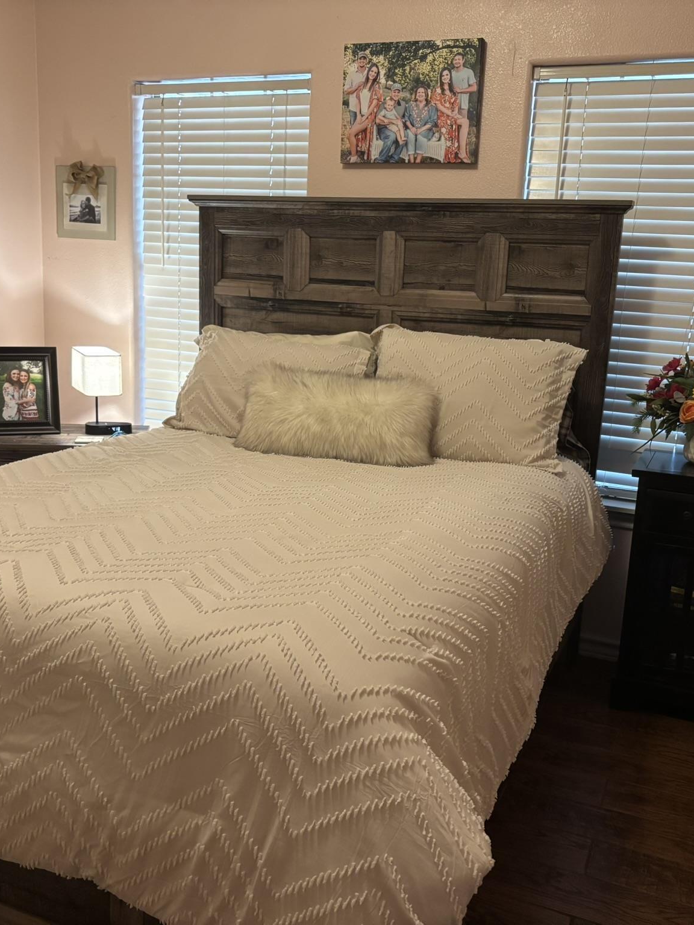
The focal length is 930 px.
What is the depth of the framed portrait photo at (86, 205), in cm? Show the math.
Endpoints: (81, 161), (81, 239)
Actual size ≈ 33.3 cm
Size in pixels = 239 - 161 = 78 px
Distance = focal length · actual size / size in pixels = 930 · 33.3 / 78 = 397.0 cm
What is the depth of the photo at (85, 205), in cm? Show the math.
Endpoints: (82, 161), (82, 239)
Actual size ≈ 33.3 cm
Size in pixels = 239 - 161 = 78 px
Distance = focal length · actual size / size in pixels = 930 · 33.3 / 78 = 397.0 cm
